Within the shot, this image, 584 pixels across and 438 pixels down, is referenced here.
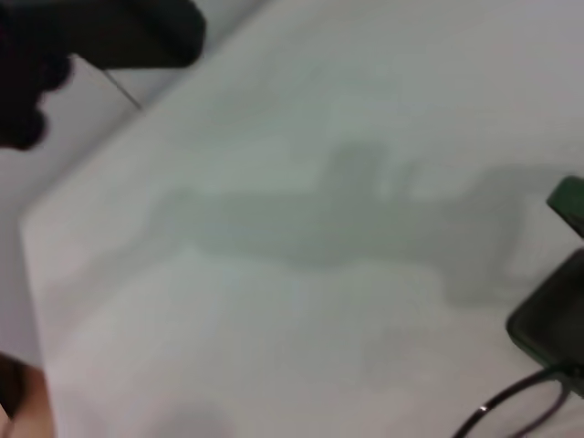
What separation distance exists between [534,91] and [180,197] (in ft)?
1.135

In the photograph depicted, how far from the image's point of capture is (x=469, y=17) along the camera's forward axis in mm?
508

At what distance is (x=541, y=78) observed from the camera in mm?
430

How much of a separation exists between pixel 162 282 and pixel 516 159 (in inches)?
12.79

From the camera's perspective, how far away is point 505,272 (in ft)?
1.164

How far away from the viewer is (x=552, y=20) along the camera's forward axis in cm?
45.9

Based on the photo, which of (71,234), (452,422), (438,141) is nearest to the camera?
(452,422)

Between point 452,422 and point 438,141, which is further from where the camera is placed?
point 438,141

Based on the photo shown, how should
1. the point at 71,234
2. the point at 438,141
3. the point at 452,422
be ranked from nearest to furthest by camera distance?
the point at 452,422 < the point at 438,141 < the point at 71,234

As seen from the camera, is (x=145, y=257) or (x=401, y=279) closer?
(x=401, y=279)

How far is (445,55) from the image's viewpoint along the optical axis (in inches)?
19.47

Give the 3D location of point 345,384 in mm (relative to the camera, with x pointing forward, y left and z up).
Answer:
(367, -31, -109)

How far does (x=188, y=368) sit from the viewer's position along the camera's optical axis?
44.8 centimetres

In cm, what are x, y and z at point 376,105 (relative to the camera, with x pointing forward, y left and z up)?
(50.0, -7.1, 10.4)

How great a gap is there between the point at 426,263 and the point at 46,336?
0.402 meters

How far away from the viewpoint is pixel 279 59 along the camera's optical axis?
62.4 centimetres

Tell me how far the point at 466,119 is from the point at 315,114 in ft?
0.504

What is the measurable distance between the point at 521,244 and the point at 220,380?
23.9 centimetres

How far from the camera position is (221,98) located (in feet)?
2.090

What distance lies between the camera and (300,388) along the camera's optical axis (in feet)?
1.254

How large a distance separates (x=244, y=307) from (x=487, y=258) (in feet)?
0.637

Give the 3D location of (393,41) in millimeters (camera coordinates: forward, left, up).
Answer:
(542, -93, 174)

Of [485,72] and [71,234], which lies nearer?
[485,72]
